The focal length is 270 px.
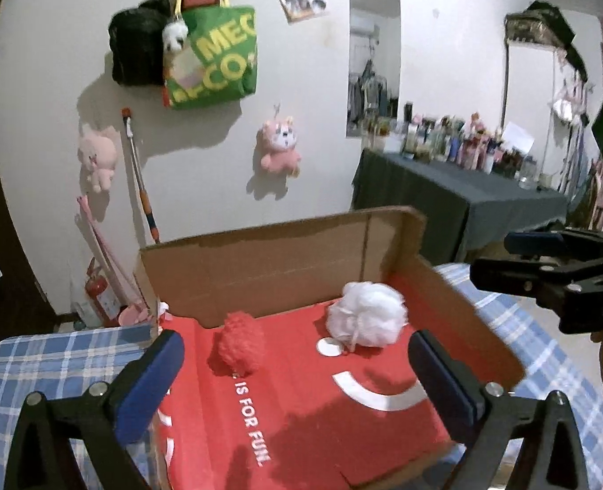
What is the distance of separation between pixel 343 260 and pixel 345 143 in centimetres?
100.6

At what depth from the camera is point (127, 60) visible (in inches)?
23.97

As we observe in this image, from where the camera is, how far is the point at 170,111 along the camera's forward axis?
35.47 inches

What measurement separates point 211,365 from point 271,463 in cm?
13.9

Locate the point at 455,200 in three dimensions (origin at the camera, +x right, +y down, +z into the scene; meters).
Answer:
(0.493, -0.146, 0.765)

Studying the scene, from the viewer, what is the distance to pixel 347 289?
0.34 metres

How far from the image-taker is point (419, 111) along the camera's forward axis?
4.071 feet

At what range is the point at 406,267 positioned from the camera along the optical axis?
15.32 inches

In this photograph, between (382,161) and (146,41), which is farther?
(382,161)

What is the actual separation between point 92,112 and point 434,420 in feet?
4.42

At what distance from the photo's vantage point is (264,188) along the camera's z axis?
1.21 meters

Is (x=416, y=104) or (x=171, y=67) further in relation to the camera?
(x=416, y=104)

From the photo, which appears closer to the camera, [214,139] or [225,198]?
[214,139]

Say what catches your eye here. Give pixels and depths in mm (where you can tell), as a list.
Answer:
- blue-and-white checked cloth (51, 354)
- pink plush toy (279, 148): 1038 mm
- white mesh bath puff (368, 314)
- open red-lined cardboard box (464, 301): 286 mm
- red foam net sleeve (242, 348)

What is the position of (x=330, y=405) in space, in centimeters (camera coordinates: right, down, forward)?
(3.2, 16.9, 25.1)

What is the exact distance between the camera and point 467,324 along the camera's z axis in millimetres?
282

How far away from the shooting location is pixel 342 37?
3.086ft

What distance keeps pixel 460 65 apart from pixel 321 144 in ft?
3.42
